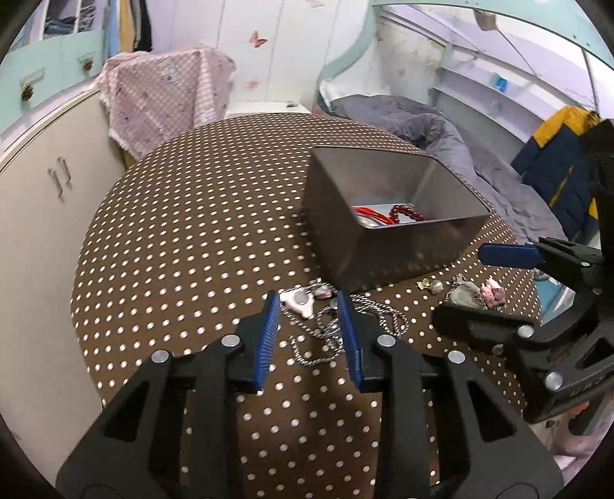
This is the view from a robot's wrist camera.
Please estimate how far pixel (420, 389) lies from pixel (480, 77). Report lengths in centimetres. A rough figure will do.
The actual distance between pixel (420, 389) and pixel (480, 77) is close to 218 centimetres.
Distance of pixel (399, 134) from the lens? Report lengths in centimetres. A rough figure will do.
The distance from the camera to pixel (399, 134) comes out to 117 centimetres.
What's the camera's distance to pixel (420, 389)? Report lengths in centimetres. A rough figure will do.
Pixel (420, 389) is at a depth of 5 centimetres.
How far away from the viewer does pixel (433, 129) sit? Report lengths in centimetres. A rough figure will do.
Relative to the camera, pixel (433, 129) sits at a depth of 99 centimetres.
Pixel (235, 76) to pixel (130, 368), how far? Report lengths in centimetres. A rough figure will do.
distance from pixel (235, 76) to pixel (130, 368) is roughly 174 centimetres
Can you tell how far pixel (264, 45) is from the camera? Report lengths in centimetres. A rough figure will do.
Pixel (264, 45) sits 119 centimetres from the camera.
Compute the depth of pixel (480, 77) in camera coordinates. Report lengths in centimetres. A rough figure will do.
Relative to the camera, pixel (480, 77) sits at a depth of 117 centimetres.
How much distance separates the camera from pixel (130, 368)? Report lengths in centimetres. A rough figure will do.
The distance from the camera to pixel (130, 368) comes out to 10 centimetres.
